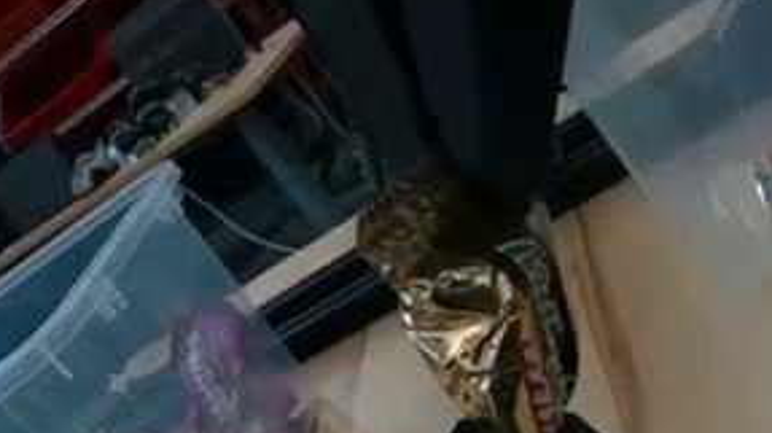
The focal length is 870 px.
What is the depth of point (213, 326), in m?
0.410
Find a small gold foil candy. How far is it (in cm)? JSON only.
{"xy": [455, 246], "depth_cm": 9.3}
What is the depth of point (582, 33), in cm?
25.7
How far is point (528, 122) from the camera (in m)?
0.099
